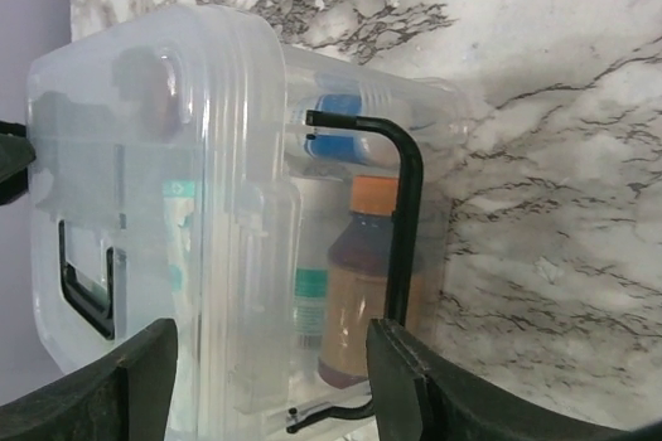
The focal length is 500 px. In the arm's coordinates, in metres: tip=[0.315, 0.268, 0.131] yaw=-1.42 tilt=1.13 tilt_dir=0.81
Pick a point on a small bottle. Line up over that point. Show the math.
Small bottle: pixel (361, 251)
Spot straight below the gripper: (290, 324)
Offset right in the picture: about -0.026 m (measured parallel to the ground, though from here the point appears right of the landing spot)
Offset up in the picture: about 0.019 m
Picture right, in the arm's axes = (cos(yaw), sin(yaw)) = (cos(-1.42), sin(-1.42)) = (0.150, -0.989)
Picture up, in the arm's axes = (-sin(yaw), cos(yaw)) = (0.989, 0.150)
Move = offset right * picture right + offset up * picture up = -0.026 * (0.150, -0.989) + 0.019 * (0.989, 0.150) = (0.015, 0.029) m
Target = tip + move = (0.315, 0.268) + (0.015, 0.029) = (0.330, 0.297) m
Distance to move = sqrt(0.015^2 + 0.029^2) = 0.033 m
Already lined up (within 0.02 m)? 0.033 >= 0.02, so no
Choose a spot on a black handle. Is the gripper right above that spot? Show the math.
Black handle: pixel (97, 314)
Spot straight below the gripper: (290, 324)
Offset right in the picture: about -0.097 m
Offset up in the picture: about -0.007 m (measured parallel to the ground, though from here the point appears above the landing spot)
Picture right, in the arm's axes = (cos(yaw), sin(yaw)) = (cos(-1.42), sin(-1.42)) = (0.150, -0.989)
Picture up, in the arm's axes = (-sin(yaw), cos(yaw)) = (0.989, 0.150)
Move = offset right * picture right + offset up * picture up = -0.097 * (0.150, -0.989) + (-0.007) * (0.989, 0.150) = (-0.021, 0.095) m
Target = tip + move = (0.315, 0.268) + (-0.021, 0.095) = (0.294, 0.363) m
Distance to move = sqrt((-0.021)^2 + 0.095^2) = 0.097 m
Lined up (within 0.02 m)? 0.097 >= 0.02, so no
